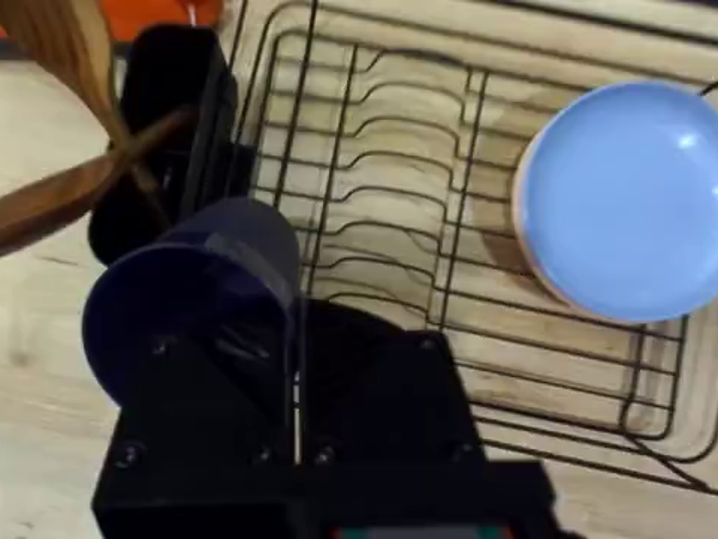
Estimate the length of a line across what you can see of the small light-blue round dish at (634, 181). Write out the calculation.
Real span ≈ 17.9 cm
Edge pixels: (635, 83), (635, 322)
Span in pixels = 322 − 83 = 239 px
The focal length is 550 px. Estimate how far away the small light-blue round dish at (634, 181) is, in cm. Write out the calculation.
Depth = focal length × real span ÷ span in pixels = 550 × 17.9 ÷ 239 = 41.2 cm
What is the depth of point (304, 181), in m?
0.458
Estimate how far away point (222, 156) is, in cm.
40.1
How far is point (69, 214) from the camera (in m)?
0.251
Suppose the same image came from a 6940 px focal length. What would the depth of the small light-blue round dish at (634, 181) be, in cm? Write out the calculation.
Depth = focal length × real span ÷ span in pixels = 6940 × 17.9 ÷ 239 = 519.8 cm
